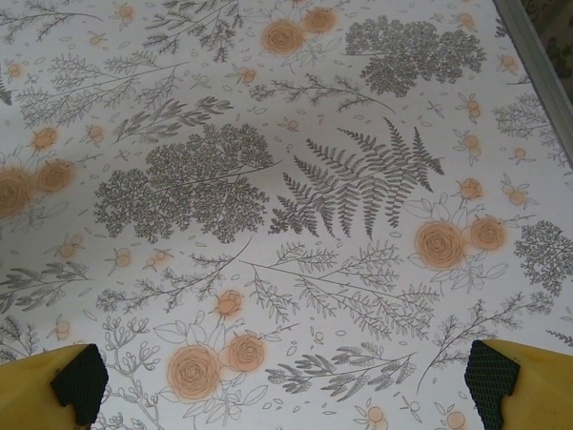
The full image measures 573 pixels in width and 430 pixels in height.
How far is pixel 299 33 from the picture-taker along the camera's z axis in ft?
1.18

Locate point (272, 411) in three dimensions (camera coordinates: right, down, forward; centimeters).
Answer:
(-1.0, 14.3, 26.8)

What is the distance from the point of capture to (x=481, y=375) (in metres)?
0.09

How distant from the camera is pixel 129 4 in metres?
0.37

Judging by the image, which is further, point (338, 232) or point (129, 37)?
point (129, 37)

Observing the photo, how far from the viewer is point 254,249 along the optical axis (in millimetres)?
301

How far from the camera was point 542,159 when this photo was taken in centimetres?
32.5

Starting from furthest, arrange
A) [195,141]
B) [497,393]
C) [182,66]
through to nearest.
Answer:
[182,66] → [195,141] → [497,393]

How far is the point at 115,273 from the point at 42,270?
2.37 inches

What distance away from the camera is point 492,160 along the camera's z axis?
32.4 cm

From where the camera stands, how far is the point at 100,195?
312 mm

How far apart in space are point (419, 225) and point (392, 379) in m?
0.12

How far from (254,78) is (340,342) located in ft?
0.80

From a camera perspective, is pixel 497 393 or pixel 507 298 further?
pixel 507 298

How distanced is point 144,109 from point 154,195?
0.278ft

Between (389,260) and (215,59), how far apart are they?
0.24m

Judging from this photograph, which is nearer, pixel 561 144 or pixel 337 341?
pixel 337 341

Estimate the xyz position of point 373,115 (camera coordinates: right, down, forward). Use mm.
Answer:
(78, -89, 335)

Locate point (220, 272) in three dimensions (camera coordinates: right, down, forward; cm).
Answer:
(-5.2, 4.5, 29.5)

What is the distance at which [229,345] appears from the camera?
0.28 m

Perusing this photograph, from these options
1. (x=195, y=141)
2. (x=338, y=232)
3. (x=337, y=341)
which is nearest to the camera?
(x=337, y=341)

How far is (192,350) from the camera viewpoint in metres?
0.28

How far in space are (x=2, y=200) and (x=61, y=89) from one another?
0.11m
